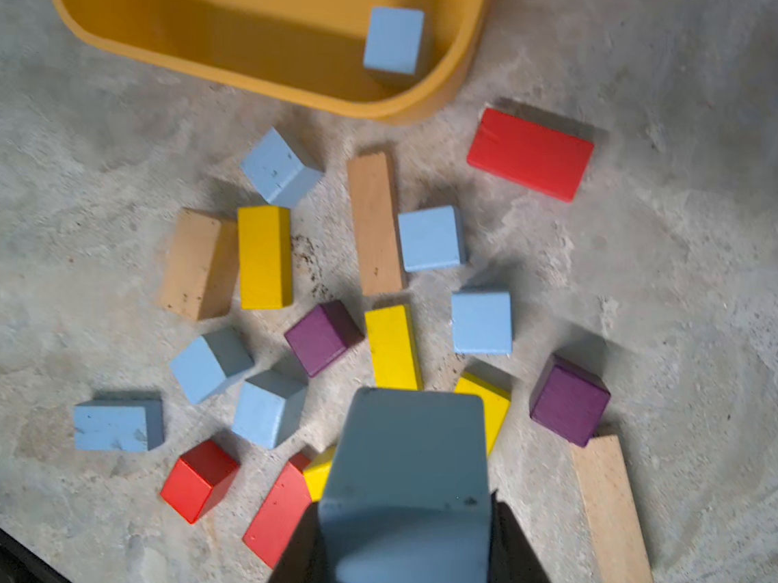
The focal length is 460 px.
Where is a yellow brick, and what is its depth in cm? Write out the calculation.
Location: (263, 223)
Edge pixels: (239, 258), (291, 256)
Span in pixels = √((291 − 239)² + (258 − 256)²) = 52 px
Real span ≈ 3.2 cm
Distance = focal length × real span / span in pixels = 460 × 3.2 / 52 = 28.3 cm
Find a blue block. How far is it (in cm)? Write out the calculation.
Location: (282, 171)
Edge pixels: (258, 192), (301, 148)
Span in pixels = √((301 − 258)² + (192 − 148)²) = 62 px
Real span ≈ 3.4 cm
Distance = focal length × real span / span in pixels = 460 × 3.4 / 62 = 25.2 cm
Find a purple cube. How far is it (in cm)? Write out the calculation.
Location: (569, 402)
Edge pixels: (553, 431), (585, 370)
Span in pixels = √((585 − 553)² + (431 − 370)²) = 69 px
Real span ≈ 3.2 cm
Distance = focal length × real span / span in pixels = 460 × 3.2 / 69 = 21.3 cm
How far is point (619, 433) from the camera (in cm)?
24.8
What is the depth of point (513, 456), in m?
0.262
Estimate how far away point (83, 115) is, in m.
0.332
